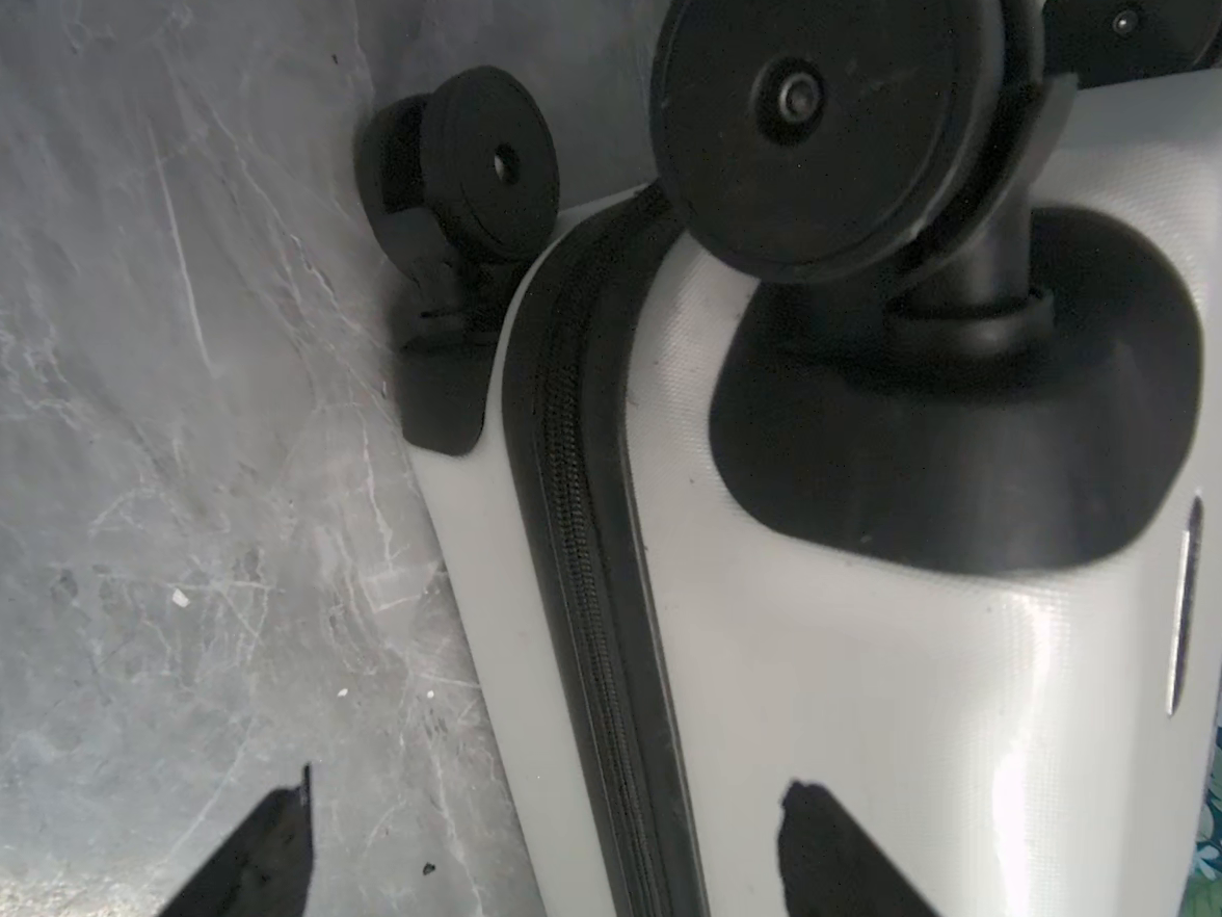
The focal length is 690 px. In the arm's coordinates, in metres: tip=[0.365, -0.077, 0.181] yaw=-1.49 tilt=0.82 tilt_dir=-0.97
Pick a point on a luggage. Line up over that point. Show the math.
Luggage: pixel (826, 429)
Where the gripper would land: (178, 571)
Gap right in the image: about 0.062 m
Gap up in the image: about 0.048 m
Image right, in the arm's axes = (cos(yaw), sin(yaw)) = (cos(-1.49), sin(-1.49)) = (0.081, -0.997)
Image up, in the arm's axes = (-sin(yaw), cos(yaw)) = (0.997, 0.081)
Move = gap right * image right + gap up * image up = 0.062 * (0.081, -0.997) + 0.048 * (0.997, 0.081) = (0.053, -0.058) m
New position = tip + move = (0.365, -0.077) + (0.053, -0.058) = (0.418, -0.135) m
Distance to move = sqrt(0.053^2 + (-0.058)^2) = 0.079 m
Lined up to begin with (within 0.02 m)? 0.079 >= 0.02, so no
